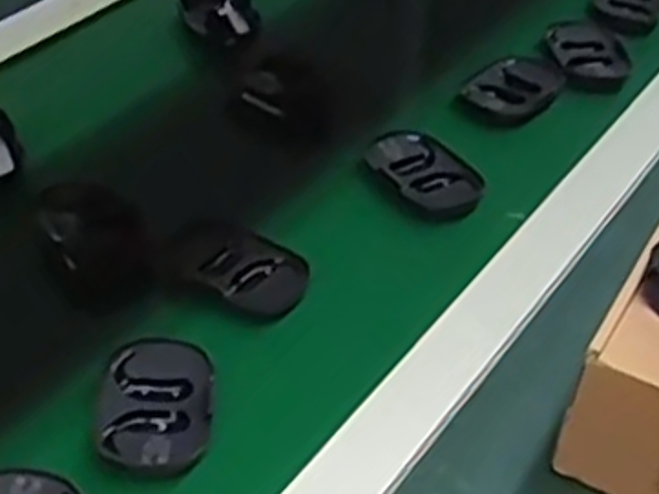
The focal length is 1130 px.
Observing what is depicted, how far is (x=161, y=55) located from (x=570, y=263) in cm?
34.3

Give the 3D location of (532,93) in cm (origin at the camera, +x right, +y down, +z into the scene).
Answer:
(15.1, -11.4, 85.0)

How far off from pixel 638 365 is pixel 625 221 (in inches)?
10.34

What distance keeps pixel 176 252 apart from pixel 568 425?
0.25 m

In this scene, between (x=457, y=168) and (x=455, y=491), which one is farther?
(x=457, y=168)

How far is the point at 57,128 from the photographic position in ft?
2.69

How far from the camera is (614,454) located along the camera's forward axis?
550mm

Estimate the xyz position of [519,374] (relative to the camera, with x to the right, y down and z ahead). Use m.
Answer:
(0.106, 0.071, 0.634)

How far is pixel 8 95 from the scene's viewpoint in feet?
2.73

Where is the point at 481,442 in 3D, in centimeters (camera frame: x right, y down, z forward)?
(7.9, 10.2, 59.3)

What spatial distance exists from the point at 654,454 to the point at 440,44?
701mm

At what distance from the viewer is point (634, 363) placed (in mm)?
515

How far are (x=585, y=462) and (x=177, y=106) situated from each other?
16.37 inches

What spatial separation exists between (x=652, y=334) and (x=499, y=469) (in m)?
0.11

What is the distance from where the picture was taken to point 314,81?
0.89 m

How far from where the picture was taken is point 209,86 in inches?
33.03

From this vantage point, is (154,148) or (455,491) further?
(154,148)

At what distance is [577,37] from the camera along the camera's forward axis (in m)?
0.92

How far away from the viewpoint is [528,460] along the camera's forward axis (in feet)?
1.90

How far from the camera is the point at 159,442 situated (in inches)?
22.06
